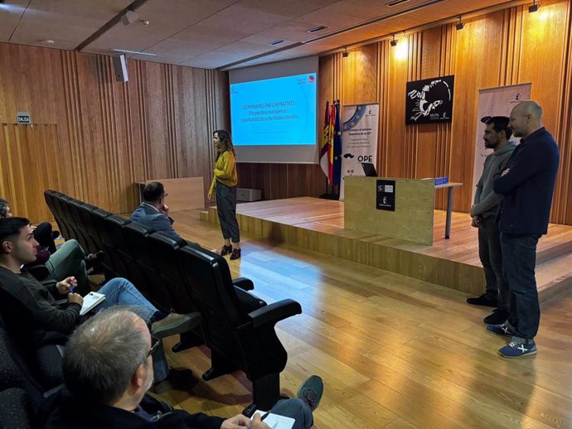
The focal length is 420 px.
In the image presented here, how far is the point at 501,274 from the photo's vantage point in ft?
10.5

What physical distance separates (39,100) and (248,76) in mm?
4089

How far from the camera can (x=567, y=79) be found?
521 centimetres

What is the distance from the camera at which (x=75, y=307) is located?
82.4 inches

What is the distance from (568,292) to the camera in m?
3.88

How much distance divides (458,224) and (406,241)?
1312mm

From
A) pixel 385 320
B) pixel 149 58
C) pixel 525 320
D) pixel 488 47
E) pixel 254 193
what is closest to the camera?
pixel 525 320

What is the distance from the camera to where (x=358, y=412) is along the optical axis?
7.23 ft

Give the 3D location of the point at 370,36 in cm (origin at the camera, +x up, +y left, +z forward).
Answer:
(291, -137, 685)

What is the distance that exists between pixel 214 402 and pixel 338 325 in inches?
50.1

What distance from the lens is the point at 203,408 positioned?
2.24 metres

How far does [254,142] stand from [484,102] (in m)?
4.88

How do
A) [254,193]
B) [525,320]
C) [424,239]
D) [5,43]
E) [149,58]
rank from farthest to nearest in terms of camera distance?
1. [254,193]
2. [149,58]
3. [5,43]
4. [424,239]
5. [525,320]

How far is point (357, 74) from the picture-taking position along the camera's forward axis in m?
7.58

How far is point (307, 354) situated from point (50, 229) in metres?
2.82

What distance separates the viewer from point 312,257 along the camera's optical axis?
5.21 m

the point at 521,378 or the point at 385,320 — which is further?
the point at 385,320

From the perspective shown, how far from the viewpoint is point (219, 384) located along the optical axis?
247cm

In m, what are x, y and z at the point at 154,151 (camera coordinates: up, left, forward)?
(1.34, 2.82, 8.98)

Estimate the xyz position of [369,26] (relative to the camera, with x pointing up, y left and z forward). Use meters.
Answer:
(2.81, -1.24, 6.23)

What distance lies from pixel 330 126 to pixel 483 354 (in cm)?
585

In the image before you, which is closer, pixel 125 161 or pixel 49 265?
pixel 49 265

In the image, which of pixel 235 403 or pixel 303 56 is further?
pixel 303 56
